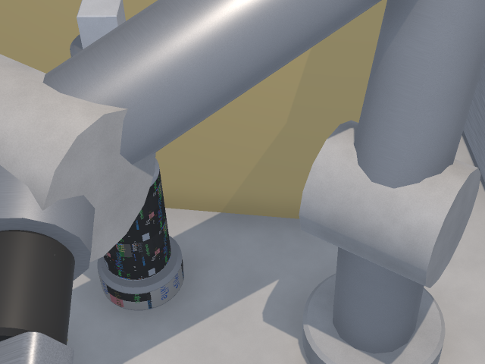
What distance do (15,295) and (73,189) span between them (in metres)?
0.070

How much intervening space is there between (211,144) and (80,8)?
0.835ft

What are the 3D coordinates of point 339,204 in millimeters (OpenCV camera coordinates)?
(73, 17, 605)

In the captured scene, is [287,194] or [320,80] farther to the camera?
[287,194]

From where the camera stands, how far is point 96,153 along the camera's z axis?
45.3cm

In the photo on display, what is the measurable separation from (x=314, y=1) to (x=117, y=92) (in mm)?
127

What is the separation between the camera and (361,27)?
70.6cm

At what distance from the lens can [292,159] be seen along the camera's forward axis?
0.826 metres

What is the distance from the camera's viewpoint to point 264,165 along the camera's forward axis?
0.837 metres

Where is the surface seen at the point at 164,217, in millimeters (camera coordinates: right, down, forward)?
(-74, 33, 756)

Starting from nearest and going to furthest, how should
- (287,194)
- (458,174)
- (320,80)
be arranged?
(458,174)
(320,80)
(287,194)

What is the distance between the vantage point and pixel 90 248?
1.491 feet

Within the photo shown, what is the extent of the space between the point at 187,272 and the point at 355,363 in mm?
211

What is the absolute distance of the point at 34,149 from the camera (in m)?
0.436

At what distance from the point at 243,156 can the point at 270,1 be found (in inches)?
14.70

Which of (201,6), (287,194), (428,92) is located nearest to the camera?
(201,6)

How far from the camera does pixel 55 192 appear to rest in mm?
435

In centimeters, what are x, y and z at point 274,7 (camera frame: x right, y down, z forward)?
(1.9, -10.1, 46.9)

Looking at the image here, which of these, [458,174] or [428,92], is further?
[458,174]

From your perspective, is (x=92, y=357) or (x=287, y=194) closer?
(x=92, y=357)

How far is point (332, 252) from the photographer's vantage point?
0.849 m

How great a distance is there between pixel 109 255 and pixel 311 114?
0.776ft

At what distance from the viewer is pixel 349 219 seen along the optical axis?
1.984 feet
